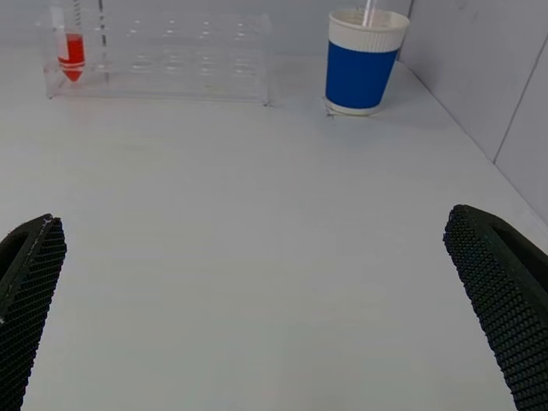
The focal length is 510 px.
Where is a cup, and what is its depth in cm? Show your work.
Location: (365, 45)
Opposite edges: (364, 115), (369, 25)
Span in the image = √((369 - 364)² + (115 - 25)²) = 90 px
True span ≈ 8.8 cm
Distance from the camera = focal length × true span / span in the image = 510 × 8.8 / 90 = 49.9 cm
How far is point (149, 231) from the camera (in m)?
0.35
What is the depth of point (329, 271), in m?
0.33
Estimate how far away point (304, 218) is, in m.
0.37
